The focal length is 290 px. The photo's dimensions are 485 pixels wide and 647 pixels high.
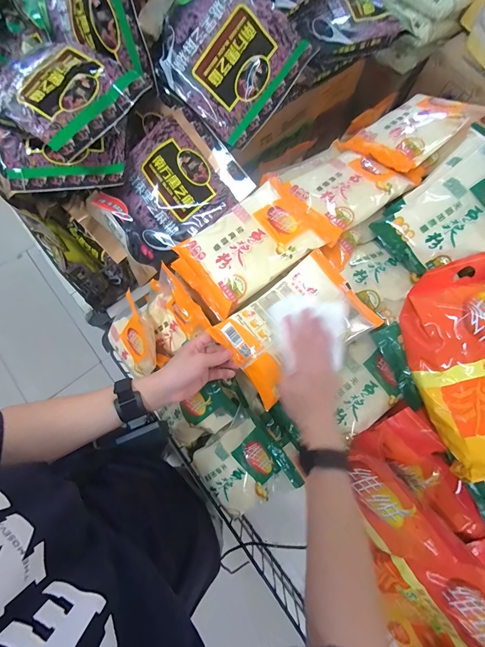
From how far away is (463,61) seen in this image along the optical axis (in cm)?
69.4

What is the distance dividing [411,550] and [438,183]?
0.639 metres

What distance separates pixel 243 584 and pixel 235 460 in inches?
16.03

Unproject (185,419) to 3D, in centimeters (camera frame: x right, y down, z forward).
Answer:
(-10.8, 18.1, 55.9)

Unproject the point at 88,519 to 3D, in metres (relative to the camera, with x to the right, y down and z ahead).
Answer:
(-0.175, 0.223, 0.335)

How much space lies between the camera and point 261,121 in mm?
573

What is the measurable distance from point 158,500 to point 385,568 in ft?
1.521

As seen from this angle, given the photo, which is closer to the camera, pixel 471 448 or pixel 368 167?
pixel 471 448

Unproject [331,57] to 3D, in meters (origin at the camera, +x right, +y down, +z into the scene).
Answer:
(0.191, -0.573, 0.634)

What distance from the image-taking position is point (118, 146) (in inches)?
22.54

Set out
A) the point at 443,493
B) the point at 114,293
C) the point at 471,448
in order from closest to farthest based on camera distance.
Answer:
the point at 471,448
the point at 443,493
the point at 114,293

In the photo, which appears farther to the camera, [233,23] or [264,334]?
[233,23]

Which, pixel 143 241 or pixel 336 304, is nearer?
pixel 336 304

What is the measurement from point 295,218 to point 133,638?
0.565 metres

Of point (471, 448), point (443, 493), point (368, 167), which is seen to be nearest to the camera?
point (471, 448)

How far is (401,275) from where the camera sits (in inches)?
21.80

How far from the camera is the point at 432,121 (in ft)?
1.846

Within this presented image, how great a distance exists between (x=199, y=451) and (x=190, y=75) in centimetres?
72.0

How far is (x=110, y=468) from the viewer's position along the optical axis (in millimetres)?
478

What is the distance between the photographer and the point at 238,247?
50.2 centimetres

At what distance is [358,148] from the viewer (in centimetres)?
59.7

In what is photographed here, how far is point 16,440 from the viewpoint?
0.358 metres

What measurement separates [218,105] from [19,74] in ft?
1.206
